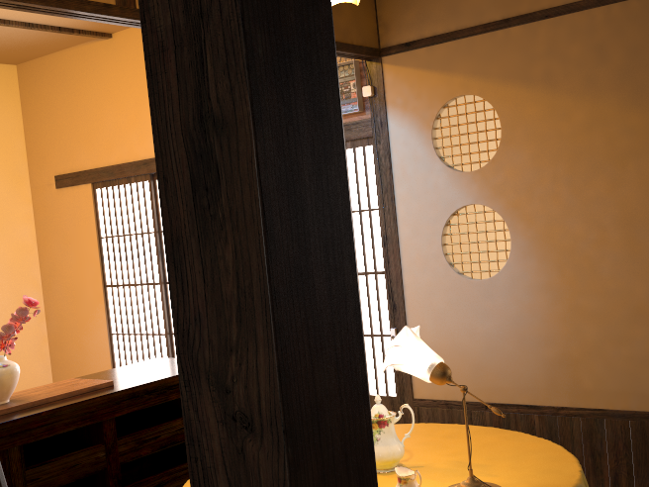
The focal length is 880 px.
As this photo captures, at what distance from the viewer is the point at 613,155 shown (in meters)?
4.36

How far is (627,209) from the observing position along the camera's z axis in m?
4.34

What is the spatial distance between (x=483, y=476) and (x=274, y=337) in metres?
2.28

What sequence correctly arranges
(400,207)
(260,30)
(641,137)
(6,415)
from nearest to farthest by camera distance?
(260,30), (6,415), (641,137), (400,207)

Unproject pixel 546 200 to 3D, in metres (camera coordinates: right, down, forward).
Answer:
(1.15, -0.22, 4.59)

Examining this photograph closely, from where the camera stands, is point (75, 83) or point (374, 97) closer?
point (374, 97)

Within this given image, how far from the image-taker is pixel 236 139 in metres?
0.63

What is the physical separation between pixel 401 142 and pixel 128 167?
7.79ft

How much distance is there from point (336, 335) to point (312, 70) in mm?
204

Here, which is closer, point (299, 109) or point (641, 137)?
point (299, 109)

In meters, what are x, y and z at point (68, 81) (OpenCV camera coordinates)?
(-2.00, -1.26, 6.85)

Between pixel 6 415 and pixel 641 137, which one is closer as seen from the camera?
pixel 6 415

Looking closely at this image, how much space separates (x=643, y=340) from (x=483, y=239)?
77.5 inches

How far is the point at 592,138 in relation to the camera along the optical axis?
4.42 meters

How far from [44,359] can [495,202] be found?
428 cm

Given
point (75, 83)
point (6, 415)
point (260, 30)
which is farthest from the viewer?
point (75, 83)

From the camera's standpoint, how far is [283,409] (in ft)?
2.04

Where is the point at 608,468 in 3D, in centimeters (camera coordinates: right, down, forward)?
(145, 115, 449)

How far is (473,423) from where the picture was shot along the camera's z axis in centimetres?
494

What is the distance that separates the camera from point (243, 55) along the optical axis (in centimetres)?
62

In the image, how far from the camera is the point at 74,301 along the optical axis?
7.04m

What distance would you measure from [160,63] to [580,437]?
170 inches

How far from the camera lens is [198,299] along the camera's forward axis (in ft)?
2.18
